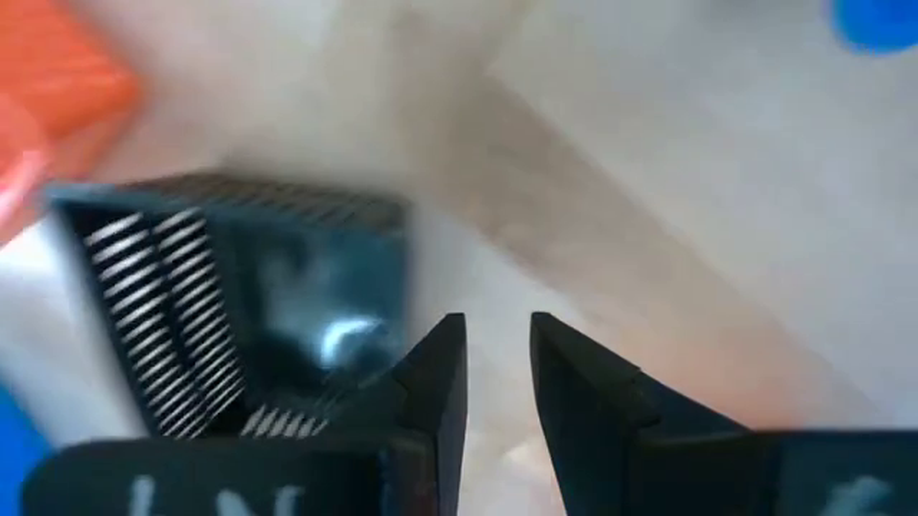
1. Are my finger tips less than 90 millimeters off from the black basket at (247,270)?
No.
